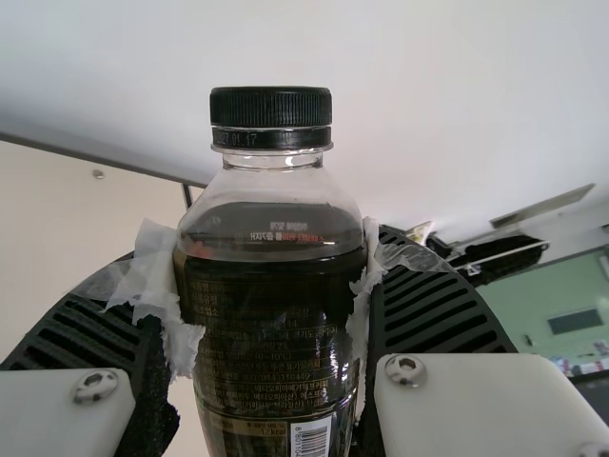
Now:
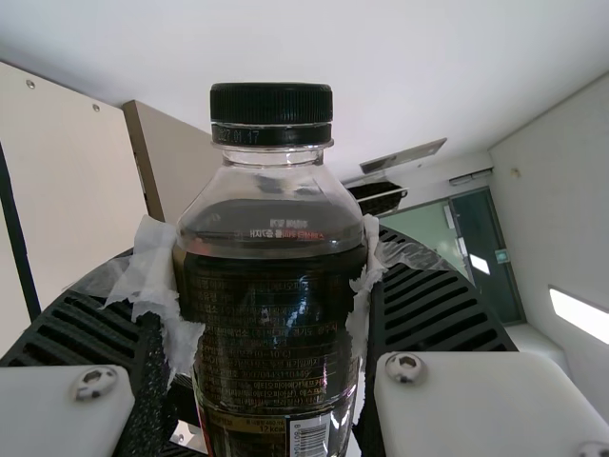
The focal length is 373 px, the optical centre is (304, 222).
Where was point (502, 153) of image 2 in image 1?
out of view
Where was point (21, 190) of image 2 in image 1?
hidden
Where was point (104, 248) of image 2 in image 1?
hidden
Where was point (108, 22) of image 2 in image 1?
hidden
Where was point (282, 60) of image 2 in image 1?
[413, 147]
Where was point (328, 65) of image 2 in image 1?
[458, 144]
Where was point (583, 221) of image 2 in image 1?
out of view
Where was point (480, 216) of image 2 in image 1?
out of view
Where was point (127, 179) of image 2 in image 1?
hidden
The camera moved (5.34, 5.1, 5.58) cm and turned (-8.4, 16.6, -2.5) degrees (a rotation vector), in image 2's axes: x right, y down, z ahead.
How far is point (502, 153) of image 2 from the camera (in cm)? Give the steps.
Same point in image 1: out of view, so can't triangulate
Depth by eye ≈ 246.8 cm
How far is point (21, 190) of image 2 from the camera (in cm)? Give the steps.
Same point in image 1: hidden, so can't triangulate
Depth by eye ≈ 49.6 cm
